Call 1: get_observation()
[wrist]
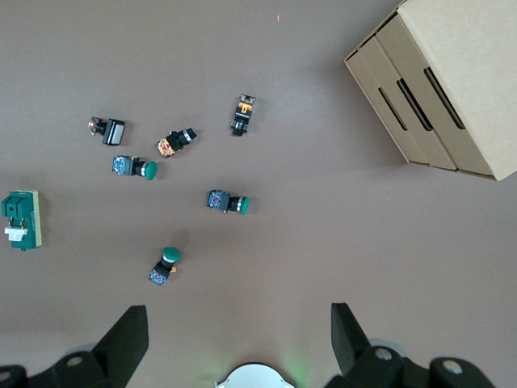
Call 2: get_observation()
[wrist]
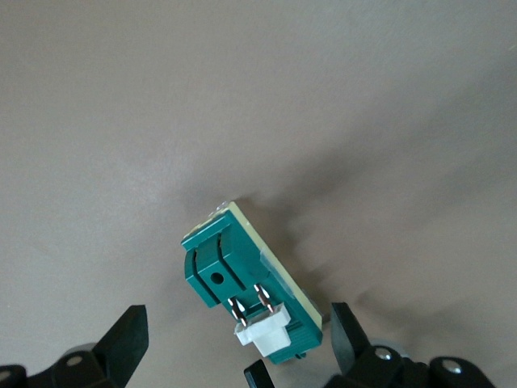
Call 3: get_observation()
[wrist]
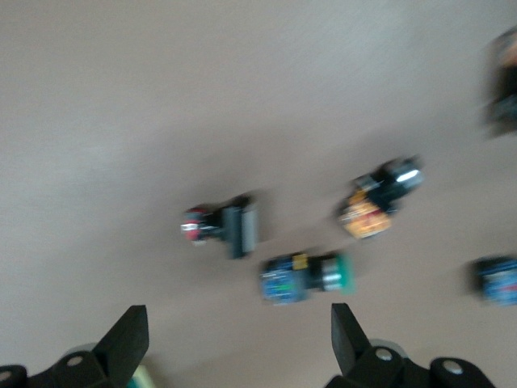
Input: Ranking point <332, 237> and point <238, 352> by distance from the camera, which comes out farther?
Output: Point <238, 352>.
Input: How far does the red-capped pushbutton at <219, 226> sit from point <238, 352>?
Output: Roughly 159 mm.
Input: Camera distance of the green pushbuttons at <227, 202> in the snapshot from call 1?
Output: Roughly 627 mm.
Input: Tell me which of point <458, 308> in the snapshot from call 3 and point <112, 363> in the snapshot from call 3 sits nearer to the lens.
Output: Point <112, 363> in the snapshot from call 3.
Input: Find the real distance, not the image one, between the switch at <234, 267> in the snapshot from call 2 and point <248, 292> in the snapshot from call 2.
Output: Roughly 26 mm.
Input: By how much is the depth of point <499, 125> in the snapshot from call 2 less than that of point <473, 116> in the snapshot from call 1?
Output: 178 mm.
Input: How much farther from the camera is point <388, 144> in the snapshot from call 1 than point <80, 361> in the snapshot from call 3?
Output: 522 mm.
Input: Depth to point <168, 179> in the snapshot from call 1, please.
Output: Roughly 643 mm.
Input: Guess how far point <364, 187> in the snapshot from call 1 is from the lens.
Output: Roughly 641 mm.
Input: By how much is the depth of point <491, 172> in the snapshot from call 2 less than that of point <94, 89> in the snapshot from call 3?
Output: 71 mm.
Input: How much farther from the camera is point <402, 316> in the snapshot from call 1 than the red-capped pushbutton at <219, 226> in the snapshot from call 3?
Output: 419 mm.
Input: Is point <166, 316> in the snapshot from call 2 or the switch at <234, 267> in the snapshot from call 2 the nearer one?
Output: The switch at <234, 267> in the snapshot from call 2.
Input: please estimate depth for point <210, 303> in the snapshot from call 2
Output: Roughly 209 mm.
